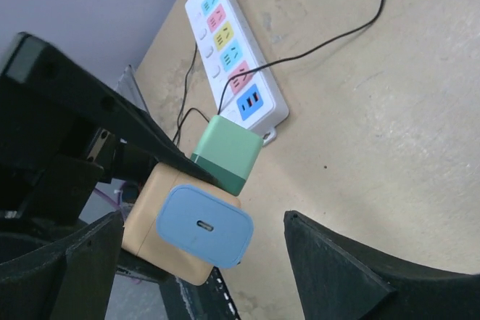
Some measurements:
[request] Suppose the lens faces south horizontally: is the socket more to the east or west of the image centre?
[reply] east
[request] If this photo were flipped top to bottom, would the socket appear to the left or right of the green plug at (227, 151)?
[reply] left
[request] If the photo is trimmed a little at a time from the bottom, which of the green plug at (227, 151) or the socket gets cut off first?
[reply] the socket
